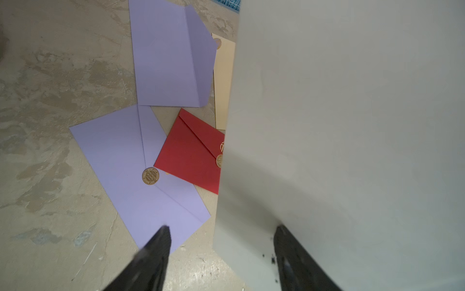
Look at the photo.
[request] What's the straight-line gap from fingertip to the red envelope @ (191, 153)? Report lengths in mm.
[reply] That's about 209 mm.
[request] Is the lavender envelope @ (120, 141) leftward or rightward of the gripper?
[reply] Left, judging by the image.
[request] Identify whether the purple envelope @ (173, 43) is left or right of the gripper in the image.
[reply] From what I can see, left.
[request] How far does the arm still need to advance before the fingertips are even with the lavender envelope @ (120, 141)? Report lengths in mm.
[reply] 156 mm ahead.
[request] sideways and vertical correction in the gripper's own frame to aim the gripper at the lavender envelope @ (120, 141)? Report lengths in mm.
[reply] Shift 157 mm left and 22 mm down.
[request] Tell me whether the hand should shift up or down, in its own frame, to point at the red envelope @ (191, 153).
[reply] It's down in the gripper's frame.
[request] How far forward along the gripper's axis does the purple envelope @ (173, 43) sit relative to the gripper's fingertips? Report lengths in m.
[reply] Approx. 0.307 m.
